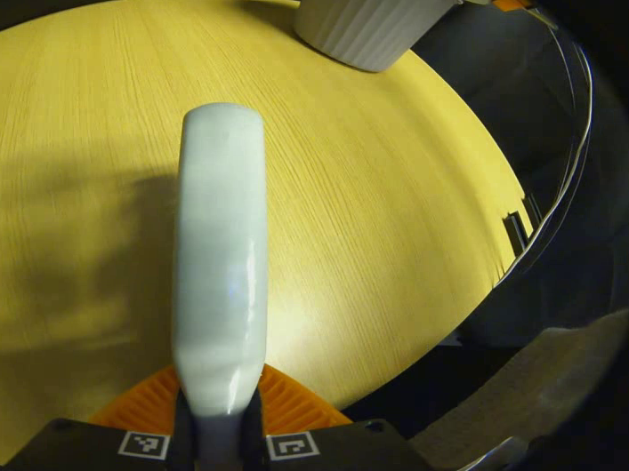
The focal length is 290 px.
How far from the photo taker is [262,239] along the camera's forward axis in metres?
0.11

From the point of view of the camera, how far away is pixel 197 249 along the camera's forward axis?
0.318 ft

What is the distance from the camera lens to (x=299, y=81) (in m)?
0.28

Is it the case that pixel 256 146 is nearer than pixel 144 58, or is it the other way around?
pixel 256 146

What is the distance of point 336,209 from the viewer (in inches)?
9.98

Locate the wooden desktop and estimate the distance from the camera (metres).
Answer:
(46, 176), 0.143 metres

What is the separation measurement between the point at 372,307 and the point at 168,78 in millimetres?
311

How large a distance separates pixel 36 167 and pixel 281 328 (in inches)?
9.85

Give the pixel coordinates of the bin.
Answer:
(372, 11)

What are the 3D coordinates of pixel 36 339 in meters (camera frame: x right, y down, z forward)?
(-0.184, 0.089, 0.114)

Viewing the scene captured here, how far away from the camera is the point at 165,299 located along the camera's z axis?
0.17 metres

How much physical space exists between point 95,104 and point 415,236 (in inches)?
13.63

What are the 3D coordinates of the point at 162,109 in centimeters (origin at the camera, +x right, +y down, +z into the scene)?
(-12.4, -13.0, 20.2)

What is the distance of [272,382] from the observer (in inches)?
4.40

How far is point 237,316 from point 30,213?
0.19 m

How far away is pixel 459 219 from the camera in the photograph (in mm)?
342

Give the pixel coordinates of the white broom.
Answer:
(221, 247)

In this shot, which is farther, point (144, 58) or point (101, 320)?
point (144, 58)

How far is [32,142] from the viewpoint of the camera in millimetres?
139

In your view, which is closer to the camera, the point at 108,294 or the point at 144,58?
the point at 108,294
